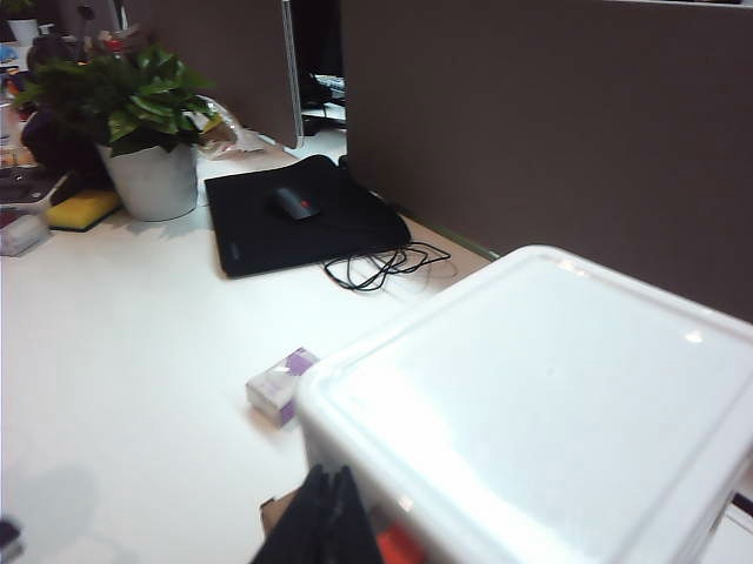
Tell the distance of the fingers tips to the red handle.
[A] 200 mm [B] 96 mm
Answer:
[B] 96 mm
